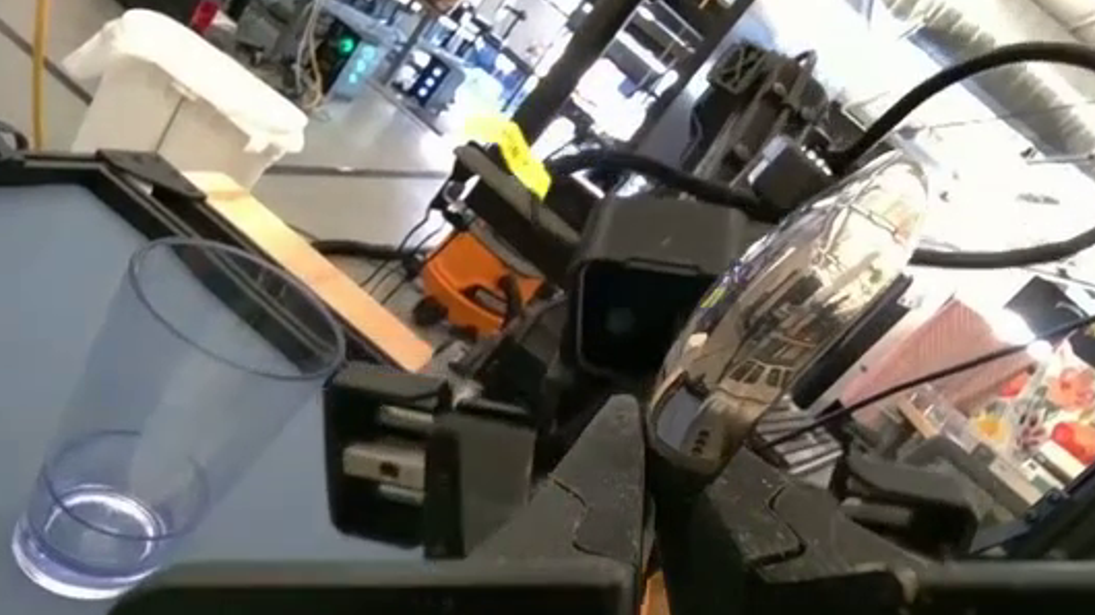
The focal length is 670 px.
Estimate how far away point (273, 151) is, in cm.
170.7
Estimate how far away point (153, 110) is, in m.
1.569
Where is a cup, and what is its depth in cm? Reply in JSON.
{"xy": [147, 438], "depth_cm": 25.2}
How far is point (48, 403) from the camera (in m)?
0.353
